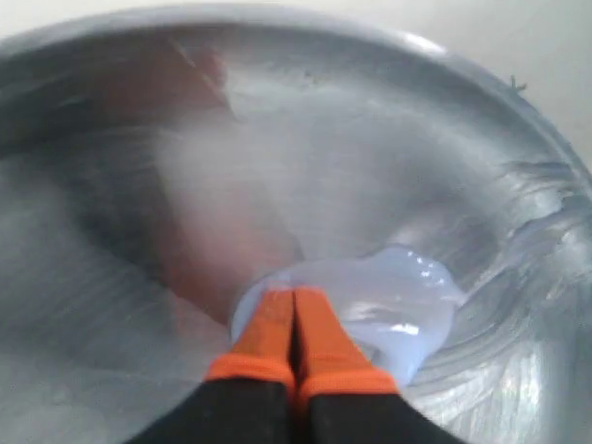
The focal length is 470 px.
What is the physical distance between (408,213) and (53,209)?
89 mm

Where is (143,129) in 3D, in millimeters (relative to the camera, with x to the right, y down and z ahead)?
(-33, -20, 101)

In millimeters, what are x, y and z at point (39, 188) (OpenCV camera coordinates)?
(-53, -7, 97)

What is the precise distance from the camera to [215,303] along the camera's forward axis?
0.394 ft

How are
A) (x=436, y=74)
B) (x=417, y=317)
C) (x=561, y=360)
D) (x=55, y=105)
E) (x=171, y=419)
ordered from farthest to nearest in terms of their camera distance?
(x=561, y=360) → (x=417, y=317) → (x=436, y=74) → (x=55, y=105) → (x=171, y=419)

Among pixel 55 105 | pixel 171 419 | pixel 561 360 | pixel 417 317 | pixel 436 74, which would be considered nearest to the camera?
pixel 171 419

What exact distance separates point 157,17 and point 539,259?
0.433 feet

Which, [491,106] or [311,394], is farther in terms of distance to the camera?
[491,106]

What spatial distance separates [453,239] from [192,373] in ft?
0.269

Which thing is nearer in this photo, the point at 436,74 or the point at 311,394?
the point at 311,394

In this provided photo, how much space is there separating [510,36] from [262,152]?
8.0 centimetres

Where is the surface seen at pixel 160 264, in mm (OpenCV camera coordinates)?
(-32, 10, 112)

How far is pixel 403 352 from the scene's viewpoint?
0.142m

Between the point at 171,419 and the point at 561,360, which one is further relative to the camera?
the point at 561,360

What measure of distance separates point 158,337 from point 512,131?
0.106 m

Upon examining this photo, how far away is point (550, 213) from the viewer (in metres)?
0.146

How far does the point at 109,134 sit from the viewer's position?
0.099 meters

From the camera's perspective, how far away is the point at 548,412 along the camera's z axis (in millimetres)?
172

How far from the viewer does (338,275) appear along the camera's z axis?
0.131 metres

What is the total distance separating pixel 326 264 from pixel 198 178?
0.139 ft

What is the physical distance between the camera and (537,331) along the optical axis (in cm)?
16.2

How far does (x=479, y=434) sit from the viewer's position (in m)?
0.165

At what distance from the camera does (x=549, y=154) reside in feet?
0.436
